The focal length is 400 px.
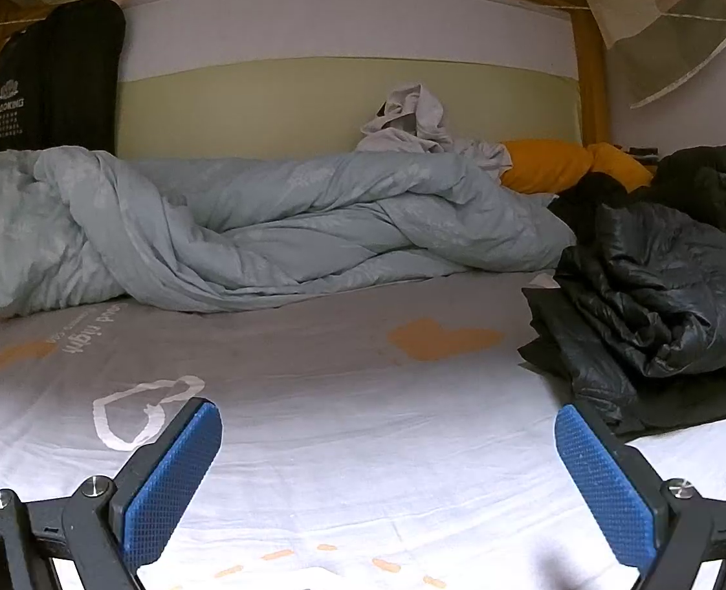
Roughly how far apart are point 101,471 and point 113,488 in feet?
0.781

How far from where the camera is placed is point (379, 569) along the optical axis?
0.540ft

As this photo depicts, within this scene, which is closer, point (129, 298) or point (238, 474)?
point (238, 474)

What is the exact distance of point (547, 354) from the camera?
34.2cm

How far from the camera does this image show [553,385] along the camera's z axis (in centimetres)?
32.6

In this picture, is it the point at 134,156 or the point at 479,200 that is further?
the point at 134,156

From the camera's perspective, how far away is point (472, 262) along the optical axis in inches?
29.01

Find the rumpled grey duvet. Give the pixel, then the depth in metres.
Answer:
(206, 230), 0.609 metres

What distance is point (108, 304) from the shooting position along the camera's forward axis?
0.633m

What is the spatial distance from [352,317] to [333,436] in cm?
26.9

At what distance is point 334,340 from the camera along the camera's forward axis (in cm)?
47.1

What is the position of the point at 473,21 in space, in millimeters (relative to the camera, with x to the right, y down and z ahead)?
(333, -848, 988)

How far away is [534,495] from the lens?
20.1 cm

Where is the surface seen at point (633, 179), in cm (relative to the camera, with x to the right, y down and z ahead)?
(68.2, -29.2, 80.7)

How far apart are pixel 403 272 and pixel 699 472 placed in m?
0.589

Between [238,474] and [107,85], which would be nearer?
[238,474]

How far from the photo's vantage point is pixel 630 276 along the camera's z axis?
244mm

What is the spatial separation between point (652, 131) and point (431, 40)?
71.9 centimetres
